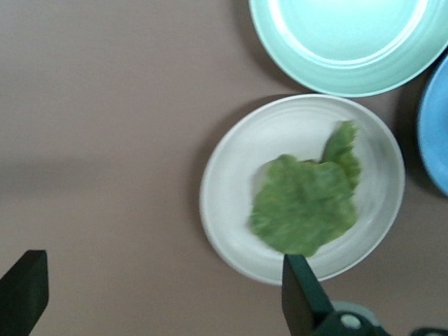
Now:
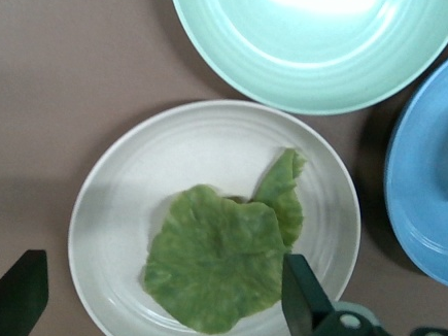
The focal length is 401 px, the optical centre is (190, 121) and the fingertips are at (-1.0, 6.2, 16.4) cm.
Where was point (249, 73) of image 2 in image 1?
[312, 72]
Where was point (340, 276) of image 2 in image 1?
[391, 208]
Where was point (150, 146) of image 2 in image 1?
[247, 132]
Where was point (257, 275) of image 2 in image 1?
[332, 213]
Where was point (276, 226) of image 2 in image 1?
[343, 176]
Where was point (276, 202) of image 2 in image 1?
[340, 160]
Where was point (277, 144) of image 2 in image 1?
[336, 119]
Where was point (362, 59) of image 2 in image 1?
[393, 50]
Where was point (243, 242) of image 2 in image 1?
[319, 191]
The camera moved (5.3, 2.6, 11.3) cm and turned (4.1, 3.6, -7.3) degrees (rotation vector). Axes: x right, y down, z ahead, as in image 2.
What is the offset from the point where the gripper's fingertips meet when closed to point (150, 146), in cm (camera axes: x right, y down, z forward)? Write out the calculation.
Match in image 1: (247, 132)
Lens distortion: small
Corrected for the turn = (247, 132) rotated by (-4.1, -3.6, 7.3) degrees = (218, 166)
Parallax in x = 218 - 150 = 68 px
Pixels from centre = 218 - 190 = 28 px
Depth = (focal length * move right - pixels from centre * move ahead) / parallax = (401 * 5.3 - 28 * 11.3) / 68 = (2125.3 - 316.4) / 68 = 1808.9 / 68 = 26.6 cm
Right of the camera = (x - centre x) * depth / focal length = (150 - 190) * 26.6 / 401 = -2.7 cm
Down from the camera = (y - centre y) * depth / focal length = (146 - 121) * 26.6 / 401 = 1.7 cm
From the fingertips = (right, down, depth) - fingertips = (-2.7, 1.7, 26.6) - (-1.0, 6.2, 16.4) = (-1.7, -4.5, 10.2) cm
Between the fingers? no
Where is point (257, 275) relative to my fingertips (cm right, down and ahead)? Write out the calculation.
Match in image 1: (332, 213)
Lens distortion: small
Corrected for the turn = (332, 213) rotated by (-4.1, -3.6, 7.3) degrees = (292, 257)
Parallax in x = 292 - 257 = 35 px
Pixels from centre = 292 - 190 = 102 px
Depth = (focal length * move right - pixels from centre * move ahead) / parallax = (401 * 5.3 - 102 * 11.3) / 35 = (2125.3 - 1152.6) / 35 = 972.7 / 35 = 27.8 cm
Right of the camera = (x - centre x) * depth / focal length = (257 - 190) * 27.8 / 401 = 4.6 cm
Down from the camera = (y - centre y) * depth / focal length = (275 - 121) * 27.8 / 401 = 10.7 cm
From the fingertips = (right, down, depth) - fingertips = (4.6, 10.7, 27.8) - (-1.0, 6.2, 16.4) = (5.6, 4.5, 11.4) cm
Between the fingers? no
